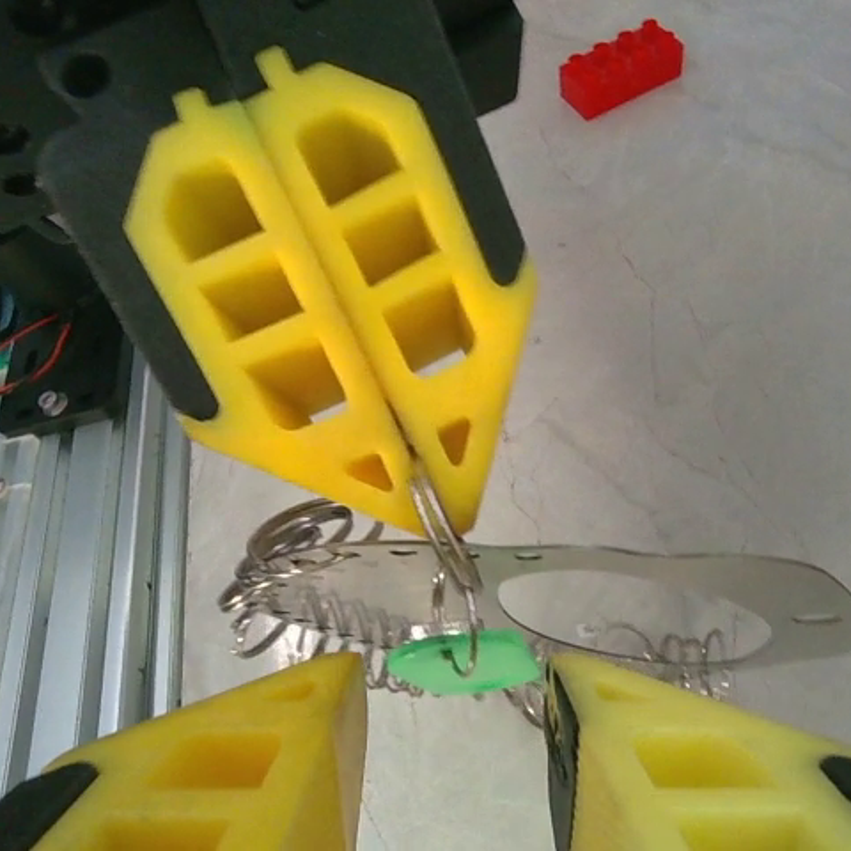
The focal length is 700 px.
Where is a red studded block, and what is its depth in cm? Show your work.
Position in the image: (626, 66)
Opposite edges: (563, 97), (677, 41)
Span in the image = sqrt((677 - 563)^2 + (97 - 41)^2) = 127 px
Real span: about 6.8 cm
Distance from the camera = focal length * real span / span in the image = 700 * 6.8 / 127 = 37.5 cm
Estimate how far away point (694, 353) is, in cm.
30.8
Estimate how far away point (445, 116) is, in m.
0.087
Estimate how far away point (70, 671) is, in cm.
29.2
